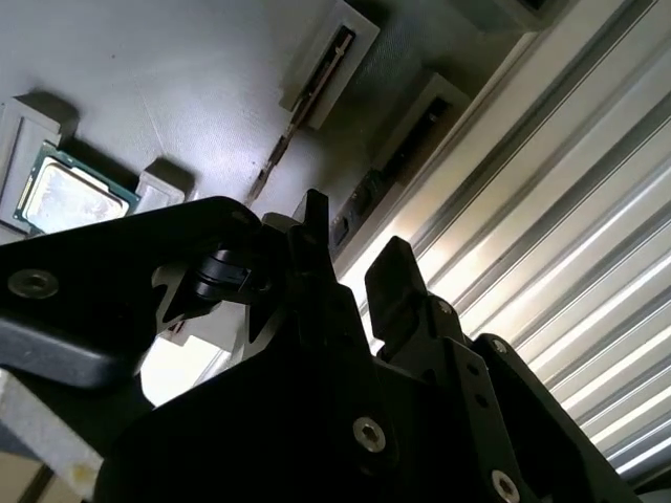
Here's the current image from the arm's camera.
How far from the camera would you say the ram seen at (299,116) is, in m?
About 0.129 metres
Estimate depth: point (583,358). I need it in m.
About 0.221 metres
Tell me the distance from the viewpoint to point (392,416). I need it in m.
About 0.074 metres
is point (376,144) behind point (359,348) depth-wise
Yes
